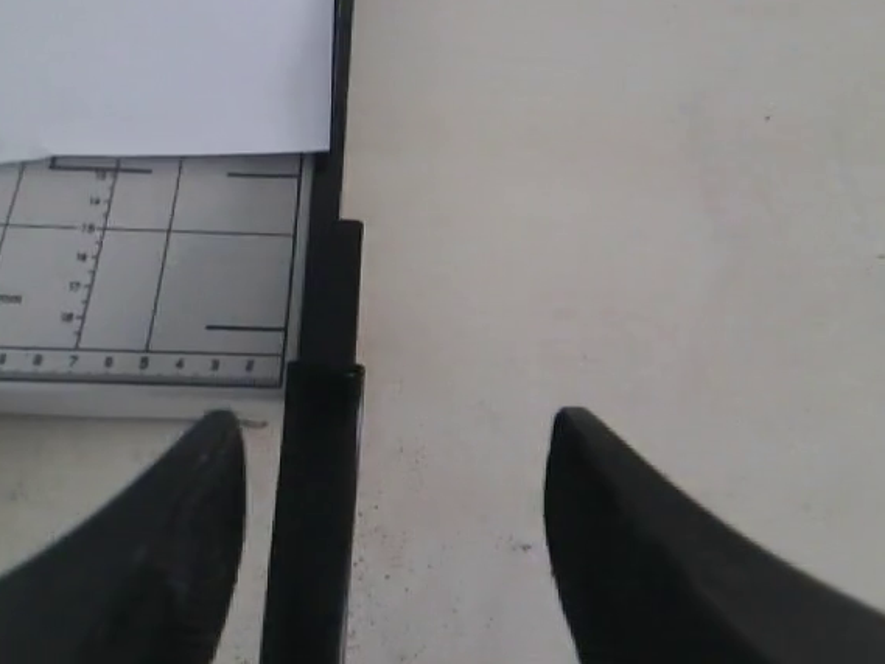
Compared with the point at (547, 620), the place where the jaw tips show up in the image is higher.
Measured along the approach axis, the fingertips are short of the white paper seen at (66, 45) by 0.183 metres.
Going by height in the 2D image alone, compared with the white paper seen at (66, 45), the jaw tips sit lower.
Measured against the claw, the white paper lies left.
